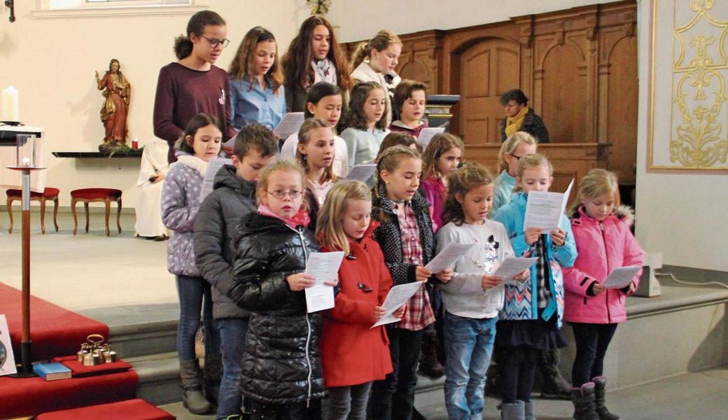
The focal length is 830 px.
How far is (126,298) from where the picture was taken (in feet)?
15.5

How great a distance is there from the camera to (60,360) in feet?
11.6

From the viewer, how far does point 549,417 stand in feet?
13.4

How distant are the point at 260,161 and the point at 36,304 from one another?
1.86m

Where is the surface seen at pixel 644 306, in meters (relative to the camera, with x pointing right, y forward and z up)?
(1.65, 4.88, -0.57)

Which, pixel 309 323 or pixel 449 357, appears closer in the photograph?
pixel 309 323

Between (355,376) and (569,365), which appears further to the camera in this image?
(569,365)

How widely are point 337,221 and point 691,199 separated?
13.0ft

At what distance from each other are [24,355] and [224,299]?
3.11ft

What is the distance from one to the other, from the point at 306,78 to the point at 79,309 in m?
1.71

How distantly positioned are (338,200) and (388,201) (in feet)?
1.33

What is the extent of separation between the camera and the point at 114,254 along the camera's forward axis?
7230 mm

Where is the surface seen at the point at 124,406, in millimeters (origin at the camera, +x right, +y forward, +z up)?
(-983, 3406, -805)

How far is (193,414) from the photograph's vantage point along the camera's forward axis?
3514 mm

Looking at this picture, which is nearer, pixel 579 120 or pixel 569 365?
pixel 569 365

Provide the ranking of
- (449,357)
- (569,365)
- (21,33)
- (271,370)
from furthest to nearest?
(21,33) > (569,365) > (449,357) > (271,370)

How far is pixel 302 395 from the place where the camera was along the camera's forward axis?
2.79 m

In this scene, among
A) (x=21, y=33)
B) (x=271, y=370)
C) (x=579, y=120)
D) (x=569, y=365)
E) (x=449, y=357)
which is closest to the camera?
(x=271, y=370)

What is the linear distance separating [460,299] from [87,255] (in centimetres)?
460

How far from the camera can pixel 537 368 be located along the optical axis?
4.49 metres

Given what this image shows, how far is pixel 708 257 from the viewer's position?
593 centimetres

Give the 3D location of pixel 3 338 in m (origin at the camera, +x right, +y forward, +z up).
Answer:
(-1.48, 3.42, -0.53)

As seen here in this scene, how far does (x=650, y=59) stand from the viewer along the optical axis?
6.26 meters
